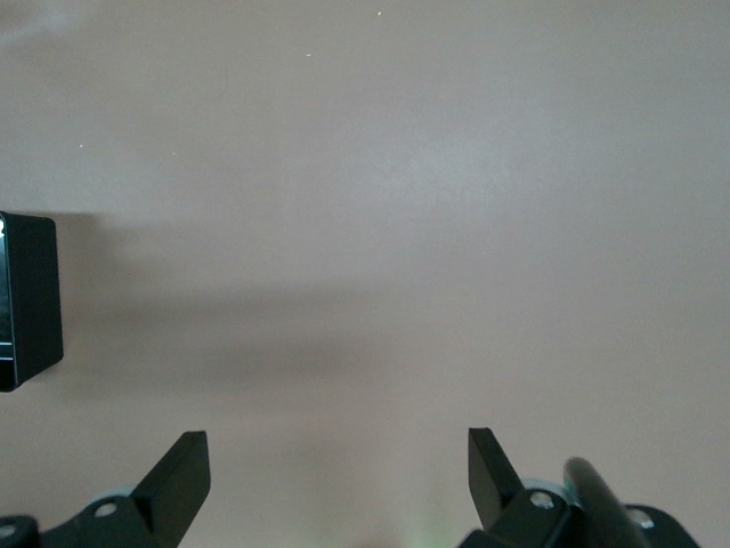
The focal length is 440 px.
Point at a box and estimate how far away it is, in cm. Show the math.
Pixel: (29, 296)
Edges: (31, 216), (31, 377)
Span in the image = 377 - 216 = 161 px
Actual span ≈ 22.0 cm
Distance from the camera = focal length × actual span / span in the image = 440 × 22.0 / 161 = 60.1 cm
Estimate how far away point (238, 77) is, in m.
0.618
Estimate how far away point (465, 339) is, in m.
0.656
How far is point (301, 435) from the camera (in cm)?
68.0
